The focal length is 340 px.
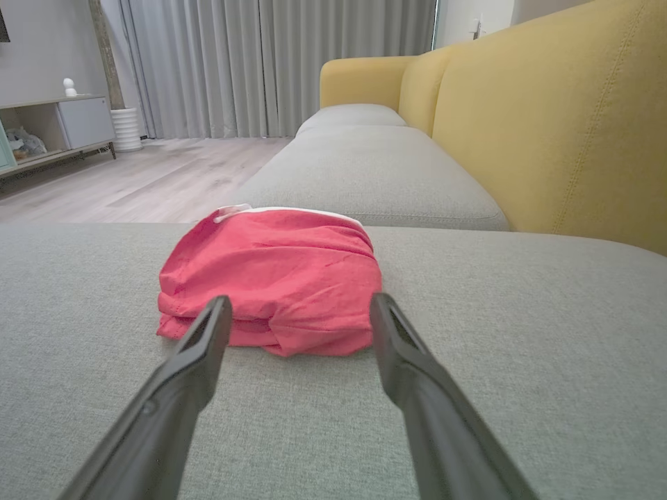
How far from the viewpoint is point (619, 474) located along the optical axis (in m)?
0.175

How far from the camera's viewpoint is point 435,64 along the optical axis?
1.614 meters

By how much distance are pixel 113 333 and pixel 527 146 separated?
721 mm

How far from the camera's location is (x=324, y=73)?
8.958ft

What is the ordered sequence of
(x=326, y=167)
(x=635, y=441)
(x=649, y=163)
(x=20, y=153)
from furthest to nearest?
(x=20, y=153) → (x=326, y=167) → (x=649, y=163) → (x=635, y=441)

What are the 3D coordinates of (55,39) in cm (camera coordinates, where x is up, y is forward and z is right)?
(165.7, 249.5, -215.9)

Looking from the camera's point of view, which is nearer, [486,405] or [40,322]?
[486,405]

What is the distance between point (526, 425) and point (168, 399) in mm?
208

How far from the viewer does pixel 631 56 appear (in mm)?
497

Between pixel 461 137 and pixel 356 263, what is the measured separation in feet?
3.237

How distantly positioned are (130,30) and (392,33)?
8.314 feet

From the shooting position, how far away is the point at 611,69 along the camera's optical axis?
51.2 cm

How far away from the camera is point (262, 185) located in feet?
2.411

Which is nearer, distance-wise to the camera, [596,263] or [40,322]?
[40,322]

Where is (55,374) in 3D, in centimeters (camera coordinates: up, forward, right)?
(-8.6, 21.0, -19.3)

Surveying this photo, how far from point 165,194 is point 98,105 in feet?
4.361

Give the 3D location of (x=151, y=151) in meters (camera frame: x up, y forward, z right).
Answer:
(0.913, 3.043, -1.664)

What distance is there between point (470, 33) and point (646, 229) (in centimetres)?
202.7

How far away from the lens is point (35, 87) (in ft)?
7.663

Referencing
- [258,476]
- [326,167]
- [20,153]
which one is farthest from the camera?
[20,153]

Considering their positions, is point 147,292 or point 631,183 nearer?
point 147,292

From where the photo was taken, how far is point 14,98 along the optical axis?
2.170 m

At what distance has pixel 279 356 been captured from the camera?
0.758 ft
